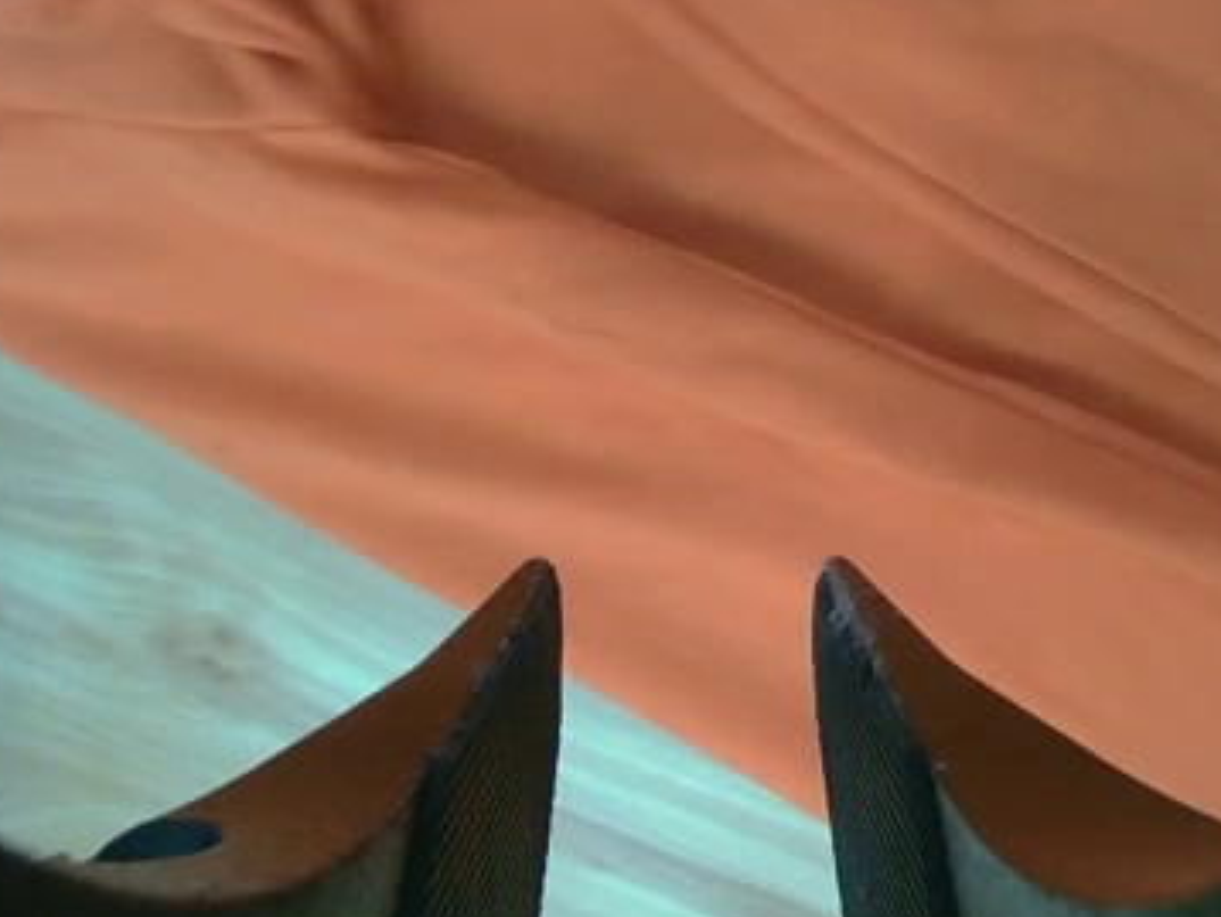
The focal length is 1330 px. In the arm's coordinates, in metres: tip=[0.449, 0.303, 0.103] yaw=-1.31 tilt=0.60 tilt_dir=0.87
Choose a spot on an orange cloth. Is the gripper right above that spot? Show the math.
Orange cloth: pixel (1103, 121)
Spot straight below the gripper: (850, 391)
Offset right in the picture ≈ 0.033 m
Offset up in the picture ≈ 0.044 m
Picture right, in the arm's axes = (cos(yaw), sin(yaw)) = (cos(-1.31), sin(-1.31)) = (0.258, -0.966)
Picture up, in the arm's axes = (-sin(yaw), cos(yaw)) = (0.966, 0.258)
Move = offset right · picture right + offset up · picture up = 0.033 · (0.258, -0.966) + 0.044 · (0.966, 0.258) = (0.051, -0.021) m
Goal = tip + move = (0.449, 0.303) + (0.051, -0.021) = (0.500, 0.282) m
Distance to move = √(0.051² + (-0.021)²) = 0.055 m
Lined up (within 0.02 m)? 0.055 ≥ 0.02, so no
